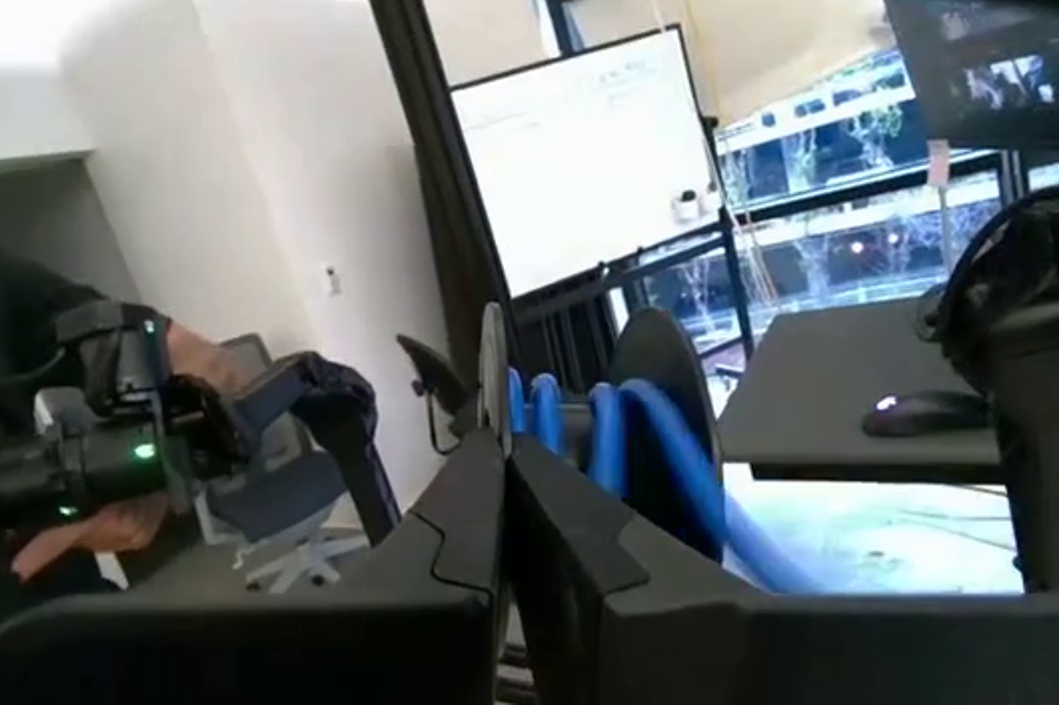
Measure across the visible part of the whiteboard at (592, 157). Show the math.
True span: about 90.5 cm
Endpoints: (564, 60), (620, 255)
Apparent span = sqrt((620 - 564)^2 + (255 - 60)^2) = 203 px
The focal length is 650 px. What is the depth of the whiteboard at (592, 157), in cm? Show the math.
Distance from the camera = focal length * true span / apparent span = 650 * 90.5 / 203 = 289.8 cm
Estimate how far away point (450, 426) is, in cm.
220.0
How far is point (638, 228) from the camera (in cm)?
301.9
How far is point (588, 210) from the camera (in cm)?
292.9
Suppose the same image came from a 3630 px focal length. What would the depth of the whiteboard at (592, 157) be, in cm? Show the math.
Distance from the camera = focal length * true span / apparent span = 3630 * 90.5 / 203 = 1618.3 cm
